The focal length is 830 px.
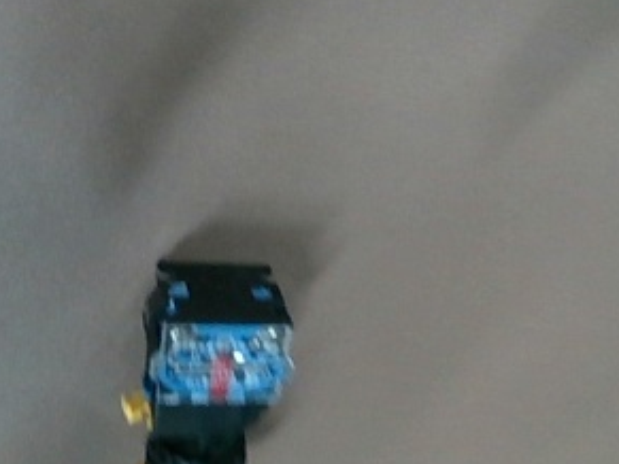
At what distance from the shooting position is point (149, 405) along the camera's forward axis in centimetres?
21.8

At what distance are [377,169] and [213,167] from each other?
0.044 m

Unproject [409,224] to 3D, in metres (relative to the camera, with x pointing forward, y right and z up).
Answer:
(0.233, 0.027, 0.002)

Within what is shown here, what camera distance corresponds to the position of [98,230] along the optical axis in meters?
0.212

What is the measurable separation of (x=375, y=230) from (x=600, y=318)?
8.6cm

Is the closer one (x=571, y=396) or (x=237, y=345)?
(x=237, y=345)

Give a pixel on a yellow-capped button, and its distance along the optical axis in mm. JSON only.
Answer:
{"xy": [211, 394], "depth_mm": 211}

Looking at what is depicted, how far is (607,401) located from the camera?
0.952 feet

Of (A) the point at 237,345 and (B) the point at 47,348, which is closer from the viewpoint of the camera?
(A) the point at 237,345

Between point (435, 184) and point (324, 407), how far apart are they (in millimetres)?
83

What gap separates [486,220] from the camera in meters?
0.237

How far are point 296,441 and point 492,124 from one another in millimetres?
120

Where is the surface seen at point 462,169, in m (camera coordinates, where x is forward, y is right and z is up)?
(0.226, 0.041, 0.017)

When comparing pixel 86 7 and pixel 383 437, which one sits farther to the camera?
pixel 383 437

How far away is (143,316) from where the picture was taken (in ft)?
0.754

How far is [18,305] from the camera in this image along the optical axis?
0.219 metres

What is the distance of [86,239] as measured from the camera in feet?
0.698

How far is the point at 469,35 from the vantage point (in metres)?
0.206
